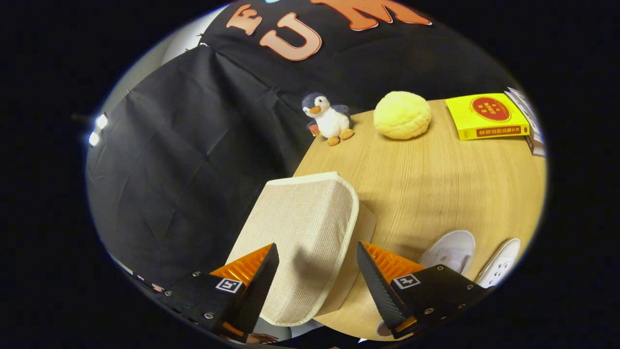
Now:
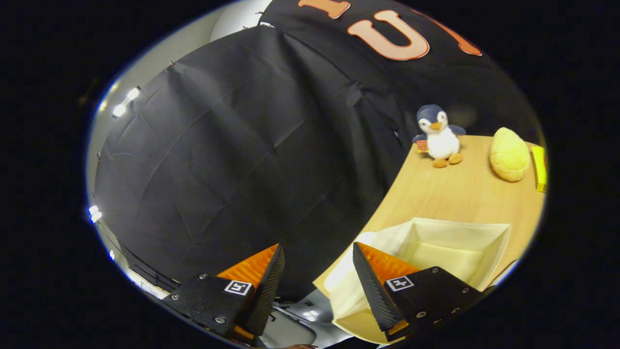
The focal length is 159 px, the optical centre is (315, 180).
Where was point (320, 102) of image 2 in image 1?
[242, 110]
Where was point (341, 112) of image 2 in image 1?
[261, 115]
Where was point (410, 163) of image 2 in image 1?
[312, 147]
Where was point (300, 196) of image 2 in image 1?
[234, 193]
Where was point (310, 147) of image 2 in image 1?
[236, 150]
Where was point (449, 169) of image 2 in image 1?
[342, 145]
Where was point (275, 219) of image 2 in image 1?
[219, 216]
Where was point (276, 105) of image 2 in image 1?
[205, 120]
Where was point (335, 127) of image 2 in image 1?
[257, 130]
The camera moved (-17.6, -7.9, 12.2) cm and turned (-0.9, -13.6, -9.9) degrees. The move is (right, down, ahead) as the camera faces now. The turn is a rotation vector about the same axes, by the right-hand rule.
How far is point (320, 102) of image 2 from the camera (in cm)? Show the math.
Match in image 1: (242, 110)
Lens distortion: too large to triangulate
Depth ≈ 73.5 cm
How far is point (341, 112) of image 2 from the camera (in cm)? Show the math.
Match in image 1: (261, 115)
Lens distortion: too large to triangulate
Depth ≈ 76.2 cm
